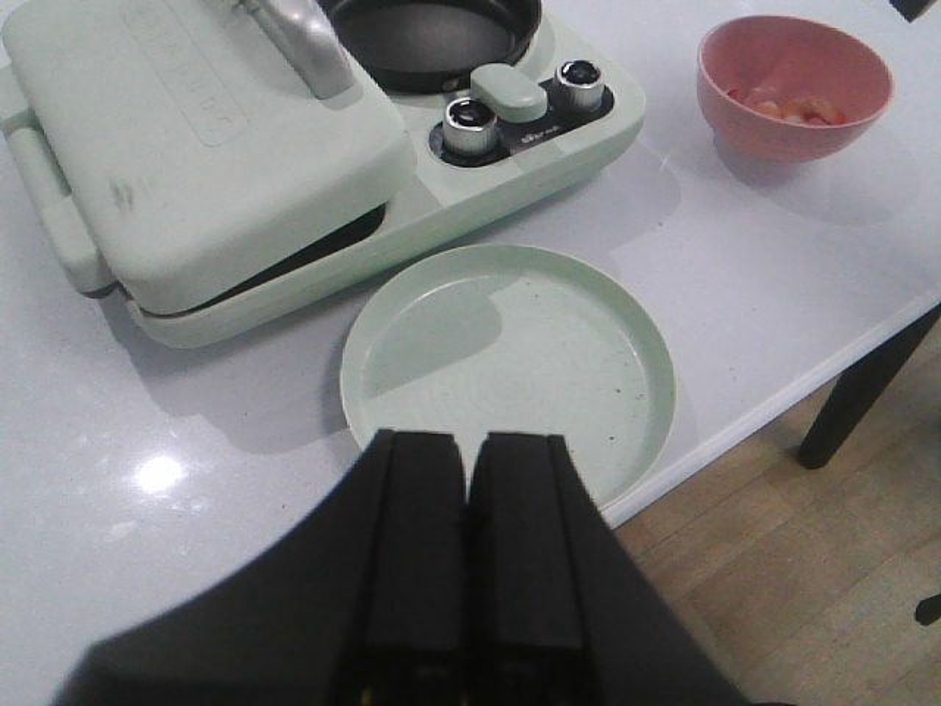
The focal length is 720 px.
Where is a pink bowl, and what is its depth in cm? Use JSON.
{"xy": [766, 58], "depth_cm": 56.3}
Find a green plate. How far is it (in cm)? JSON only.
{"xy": [485, 339], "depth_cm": 43.0}
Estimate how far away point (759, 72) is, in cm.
56.7
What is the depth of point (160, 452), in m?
0.387
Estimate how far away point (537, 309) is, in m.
0.445
